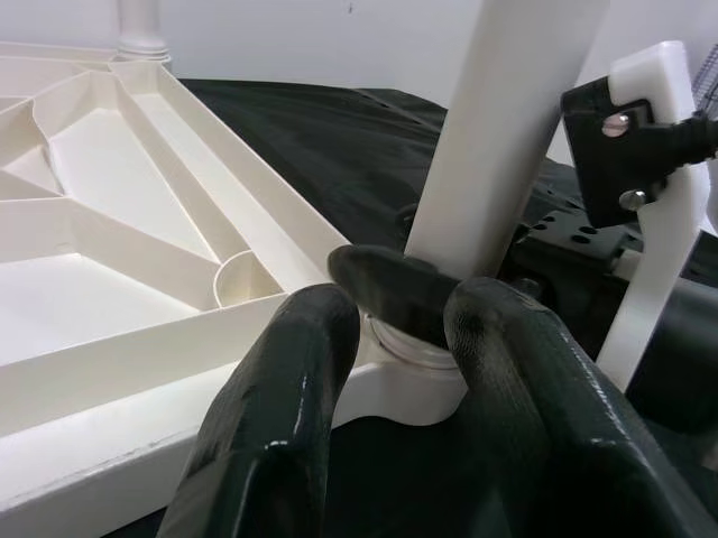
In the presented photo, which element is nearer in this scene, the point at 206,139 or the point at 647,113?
the point at 647,113

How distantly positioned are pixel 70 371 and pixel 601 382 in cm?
14.2

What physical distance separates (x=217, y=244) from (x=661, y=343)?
0.195m

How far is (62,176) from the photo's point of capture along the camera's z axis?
26.3cm

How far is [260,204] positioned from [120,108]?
199 mm

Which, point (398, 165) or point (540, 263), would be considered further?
point (398, 165)

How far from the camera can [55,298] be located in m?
0.186

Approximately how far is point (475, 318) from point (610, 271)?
6.8 cm

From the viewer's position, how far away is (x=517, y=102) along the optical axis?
132 mm

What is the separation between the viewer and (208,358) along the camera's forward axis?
162mm

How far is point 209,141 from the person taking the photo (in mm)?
317

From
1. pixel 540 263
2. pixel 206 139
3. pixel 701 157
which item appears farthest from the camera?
pixel 206 139

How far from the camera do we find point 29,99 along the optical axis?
29.1cm

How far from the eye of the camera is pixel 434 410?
0.179m

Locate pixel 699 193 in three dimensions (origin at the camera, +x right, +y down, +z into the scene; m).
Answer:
(0.080, -0.018, 0.108)

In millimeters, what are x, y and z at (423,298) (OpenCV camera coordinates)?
(20, 10, 150)

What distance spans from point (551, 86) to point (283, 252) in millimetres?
138

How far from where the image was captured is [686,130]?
10.4cm

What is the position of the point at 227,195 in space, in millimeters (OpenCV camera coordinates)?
(-77, -42, 263)

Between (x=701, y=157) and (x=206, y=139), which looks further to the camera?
(x=206, y=139)

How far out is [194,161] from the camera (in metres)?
0.292

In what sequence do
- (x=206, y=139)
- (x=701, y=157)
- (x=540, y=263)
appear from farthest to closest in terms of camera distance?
(x=206, y=139), (x=540, y=263), (x=701, y=157)

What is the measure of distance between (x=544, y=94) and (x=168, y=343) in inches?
5.50
